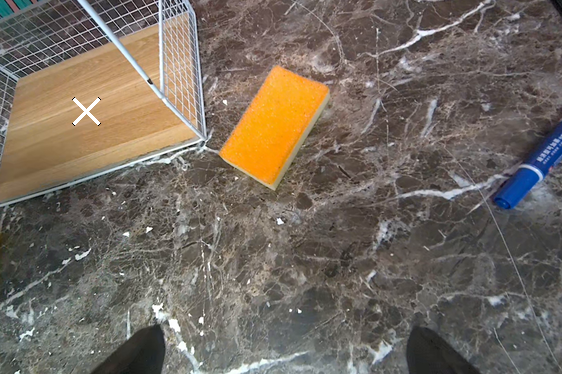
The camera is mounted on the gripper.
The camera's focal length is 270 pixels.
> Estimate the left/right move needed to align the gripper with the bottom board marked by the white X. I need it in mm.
It's 257mm to the left.
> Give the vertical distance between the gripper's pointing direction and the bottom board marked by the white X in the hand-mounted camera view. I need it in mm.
About 8mm up.
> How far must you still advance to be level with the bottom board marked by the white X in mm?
308mm from the fingertips.
